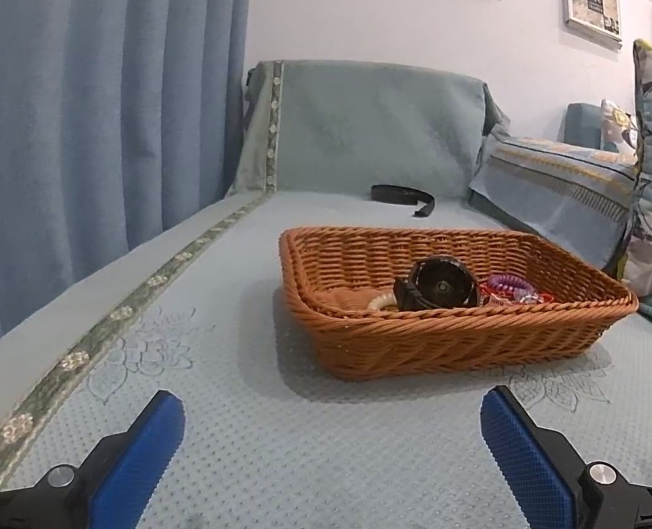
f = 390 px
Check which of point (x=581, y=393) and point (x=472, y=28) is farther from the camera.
Point (x=472, y=28) is farther.

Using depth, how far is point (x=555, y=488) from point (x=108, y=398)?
approx 9.9 inches

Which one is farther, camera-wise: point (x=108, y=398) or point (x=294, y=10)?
The more distant is point (x=294, y=10).

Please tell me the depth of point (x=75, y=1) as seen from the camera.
Close to 16.7 inches.

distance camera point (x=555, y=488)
That's 2.4 inches.

